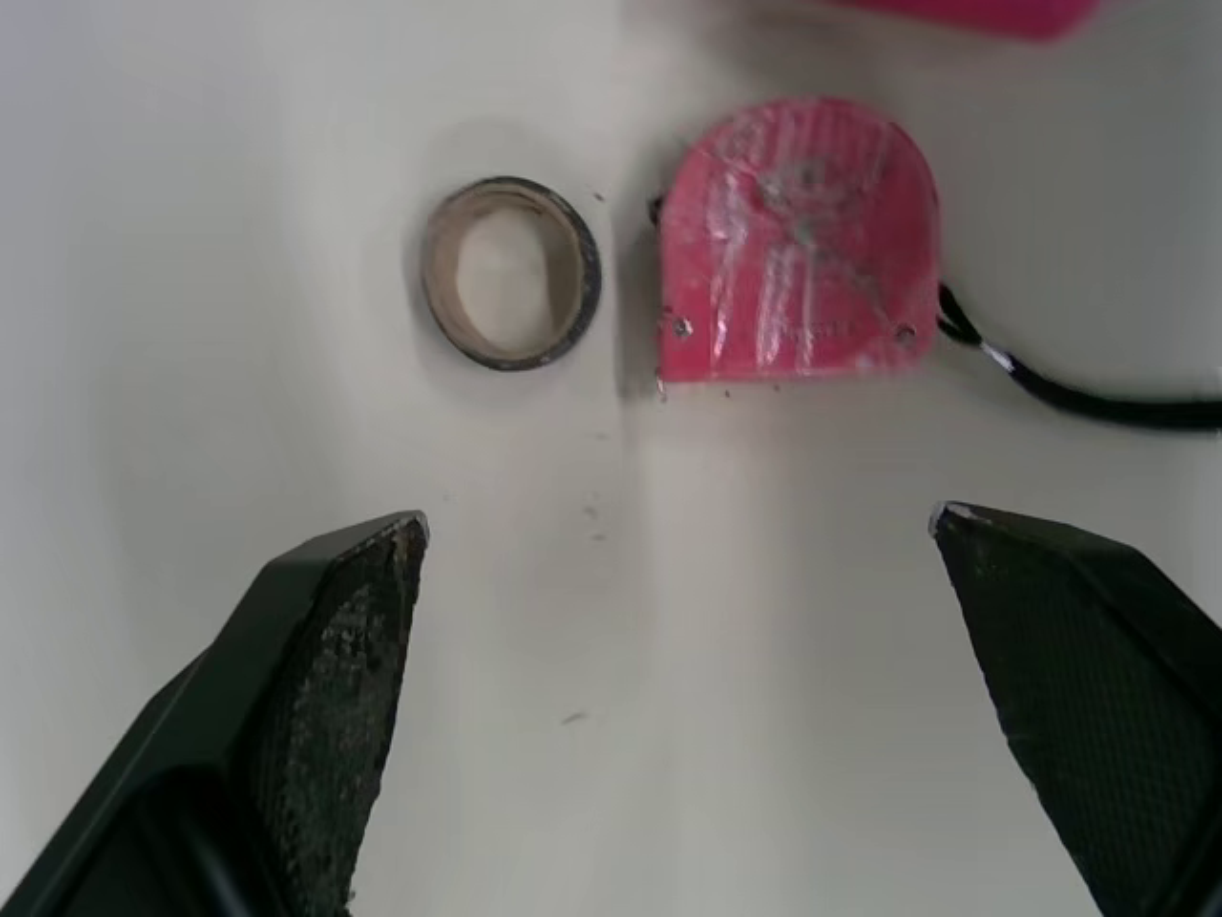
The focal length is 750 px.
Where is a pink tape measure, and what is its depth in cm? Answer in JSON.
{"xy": [799, 211], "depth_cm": 14.8}
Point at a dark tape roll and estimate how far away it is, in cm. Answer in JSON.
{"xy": [503, 191], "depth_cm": 16.1}
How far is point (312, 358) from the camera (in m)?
0.17
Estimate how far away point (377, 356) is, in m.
0.17
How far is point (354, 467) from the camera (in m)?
0.17
